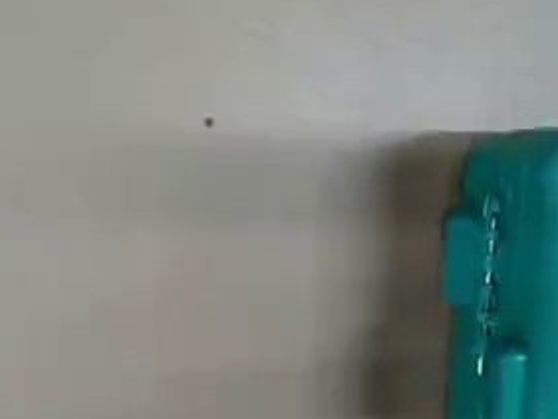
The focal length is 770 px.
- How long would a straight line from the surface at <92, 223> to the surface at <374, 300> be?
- About 0.117 meters, straight-line.
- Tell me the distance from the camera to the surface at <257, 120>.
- It's roughly 0.296 meters from the lens.
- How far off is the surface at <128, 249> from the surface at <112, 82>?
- I'd say 0.059 meters.
